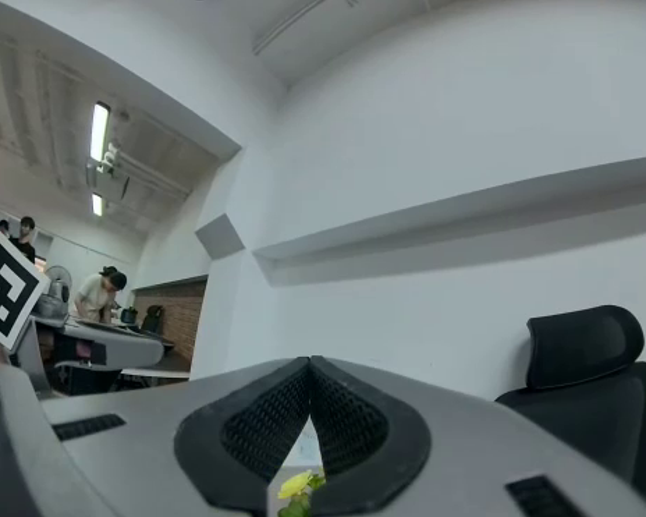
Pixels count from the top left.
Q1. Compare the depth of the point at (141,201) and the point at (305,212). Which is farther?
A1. the point at (141,201)

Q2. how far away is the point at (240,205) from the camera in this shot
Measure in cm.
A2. approx. 102.4 centimeters

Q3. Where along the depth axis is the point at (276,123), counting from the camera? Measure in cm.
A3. approx. 147.0 centimeters

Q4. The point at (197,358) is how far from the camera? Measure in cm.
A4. approx. 99.5 centimeters

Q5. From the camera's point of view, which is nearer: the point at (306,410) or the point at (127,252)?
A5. the point at (306,410)

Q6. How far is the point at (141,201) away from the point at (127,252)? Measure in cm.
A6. approx. 229.2 centimeters

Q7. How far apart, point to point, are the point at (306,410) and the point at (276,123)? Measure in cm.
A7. approx. 182.8 centimeters

